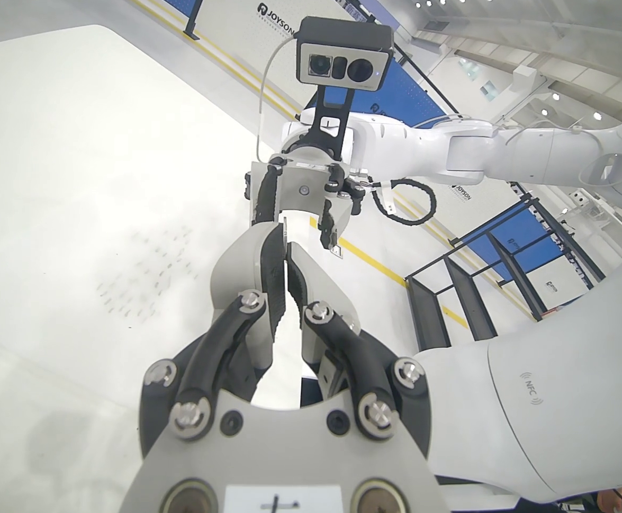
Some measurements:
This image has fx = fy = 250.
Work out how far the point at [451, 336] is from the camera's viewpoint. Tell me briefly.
About 248.6 centimetres from the camera.
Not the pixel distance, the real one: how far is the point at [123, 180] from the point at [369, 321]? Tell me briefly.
184.7 centimetres or so.
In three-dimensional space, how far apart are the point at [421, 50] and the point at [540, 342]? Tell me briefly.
Best guess: 710.3 centimetres.
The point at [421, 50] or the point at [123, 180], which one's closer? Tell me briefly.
Going with the point at [123, 180].
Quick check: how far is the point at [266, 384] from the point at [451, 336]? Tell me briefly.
The distance is about 265.0 centimetres.
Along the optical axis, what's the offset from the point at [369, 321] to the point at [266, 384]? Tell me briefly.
Just about -161.2 centimetres.
